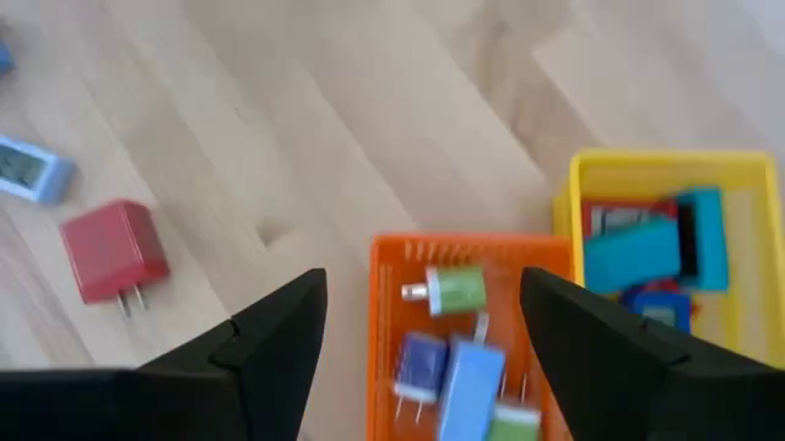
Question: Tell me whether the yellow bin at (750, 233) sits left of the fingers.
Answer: nope

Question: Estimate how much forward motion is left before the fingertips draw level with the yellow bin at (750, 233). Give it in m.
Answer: For the fingertips to be even with the yellow bin at (750, 233), the arm must advance 0.114 meters.

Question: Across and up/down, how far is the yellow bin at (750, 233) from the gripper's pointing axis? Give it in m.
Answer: The alignment correction needed for the yellow bin at (750, 233) in the gripper frame is 0.195 meters right and 0.031 meters down.

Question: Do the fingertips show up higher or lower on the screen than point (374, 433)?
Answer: The fingertips are higher in the camera image.

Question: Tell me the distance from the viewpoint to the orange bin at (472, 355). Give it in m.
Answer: The camera is separated from the orange bin at (472, 355) by 0.219 meters.

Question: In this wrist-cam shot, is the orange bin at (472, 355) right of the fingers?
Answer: yep

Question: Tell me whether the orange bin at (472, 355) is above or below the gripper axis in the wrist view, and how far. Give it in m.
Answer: In the wrist view, the vertical jog that puts the tool tip in line with the orange bin at (472, 355) is 0.092 meters down.

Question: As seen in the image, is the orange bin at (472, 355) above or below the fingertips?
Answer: In the image, the orange bin at (472, 355) is below the fingertips.

